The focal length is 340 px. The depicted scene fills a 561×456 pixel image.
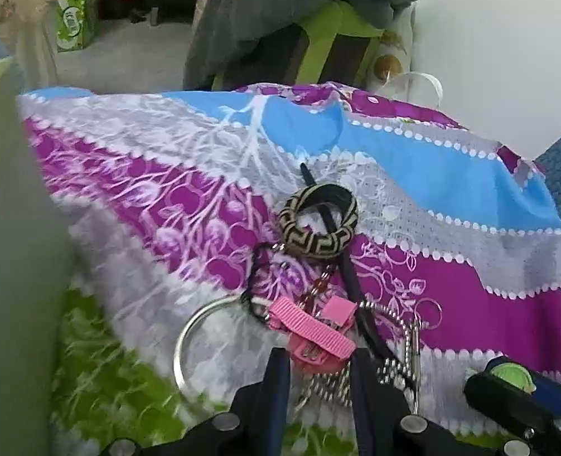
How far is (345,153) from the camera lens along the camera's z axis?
224 mm

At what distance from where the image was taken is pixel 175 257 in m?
0.17

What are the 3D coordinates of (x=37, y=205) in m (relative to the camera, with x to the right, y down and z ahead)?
(-0.092, -0.011, 0.105)

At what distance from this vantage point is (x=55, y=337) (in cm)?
12.1

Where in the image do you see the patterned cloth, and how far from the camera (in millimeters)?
[462, 260], 208 millimeters

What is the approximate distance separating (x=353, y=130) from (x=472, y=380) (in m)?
0.19

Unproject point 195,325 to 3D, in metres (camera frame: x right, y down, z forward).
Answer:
(-0.039, 0.043, 0.149)

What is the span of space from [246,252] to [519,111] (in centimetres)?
50.0

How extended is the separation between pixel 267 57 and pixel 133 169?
1.813ft

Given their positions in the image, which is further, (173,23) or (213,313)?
(173,23)

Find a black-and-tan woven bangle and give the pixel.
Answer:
(319, 228)

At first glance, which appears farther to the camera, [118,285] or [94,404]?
[118,285]

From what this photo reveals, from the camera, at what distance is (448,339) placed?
18.1 centimetres

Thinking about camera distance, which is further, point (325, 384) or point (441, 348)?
point (441, 348)

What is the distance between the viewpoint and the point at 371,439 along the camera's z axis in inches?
2.68

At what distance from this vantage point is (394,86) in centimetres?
50.6

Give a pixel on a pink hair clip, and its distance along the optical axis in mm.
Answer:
(314,332), 120 mm

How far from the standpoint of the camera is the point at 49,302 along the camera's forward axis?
0.387 ft

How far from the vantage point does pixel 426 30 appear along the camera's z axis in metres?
0.64

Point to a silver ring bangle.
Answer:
[188,349]

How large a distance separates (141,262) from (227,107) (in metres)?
0.14
